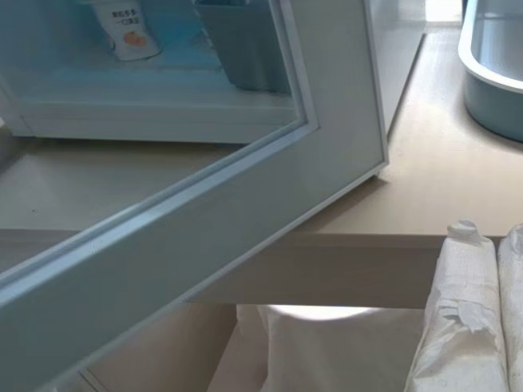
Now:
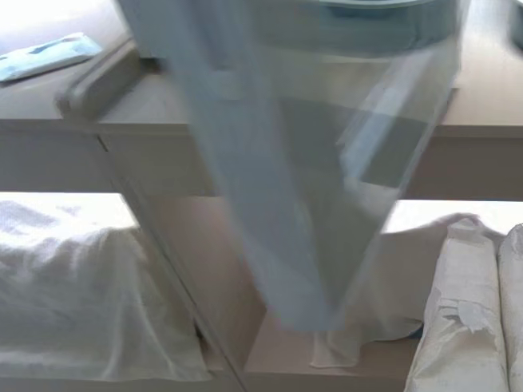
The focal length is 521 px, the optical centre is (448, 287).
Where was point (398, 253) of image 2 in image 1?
[344, 340]
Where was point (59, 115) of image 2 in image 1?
out of view
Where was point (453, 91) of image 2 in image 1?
[376, 180]
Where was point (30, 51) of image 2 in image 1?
out of view
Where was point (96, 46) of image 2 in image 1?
out of view
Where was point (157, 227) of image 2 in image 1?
hidden
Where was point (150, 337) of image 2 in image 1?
out of view
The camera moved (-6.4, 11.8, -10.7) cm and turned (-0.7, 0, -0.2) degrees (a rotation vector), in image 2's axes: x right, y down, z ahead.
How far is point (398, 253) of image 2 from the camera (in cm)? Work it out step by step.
In image 1: (344, 340)
Lens distortion: small
Without the rotation = (344, 340) rotated by (0.7, 0, 0.2) degrees = (344, 333)
Disparity in y = 333 - 253 = 80 px
Pixels from centre = 333 - 287 = 46 px
Depth = (focal length * move down - pixels from centre * move ahead) / disparity = (521 * 11.8 - 46 * (-10.7)) / 80 = (6147.8 - (-492.2)) / 80 = 6640 / 80 = 83.0 cm
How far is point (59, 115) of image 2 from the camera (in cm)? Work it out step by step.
In image 1: out of view, so can't triangulate
Depth ~ 55.8 cm
